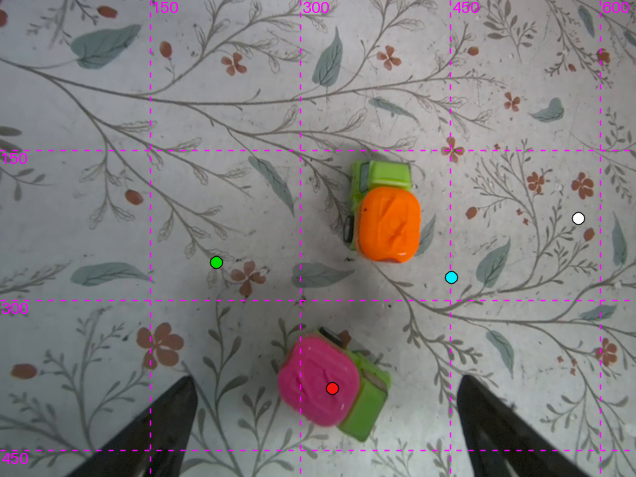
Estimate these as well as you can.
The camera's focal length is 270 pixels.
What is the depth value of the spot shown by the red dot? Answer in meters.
around 0.10 m

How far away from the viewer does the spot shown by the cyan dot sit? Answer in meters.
around 0.15 m

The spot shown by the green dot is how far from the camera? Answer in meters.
around 0.13 m

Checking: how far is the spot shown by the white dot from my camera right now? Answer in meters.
around 0.16 m

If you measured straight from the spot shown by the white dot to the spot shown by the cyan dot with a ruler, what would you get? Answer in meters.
around 0.10 m

